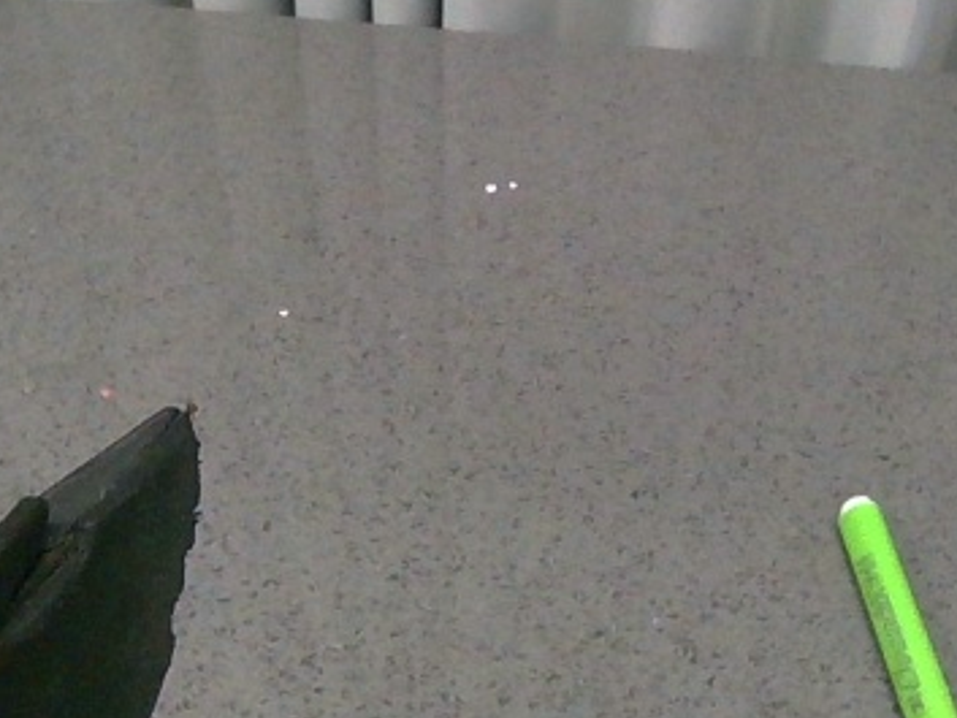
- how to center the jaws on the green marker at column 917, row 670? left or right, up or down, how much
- Right by 4.1 inches, then down by 8.0 inches.
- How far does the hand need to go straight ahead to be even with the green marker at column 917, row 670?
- 5.2 inches.
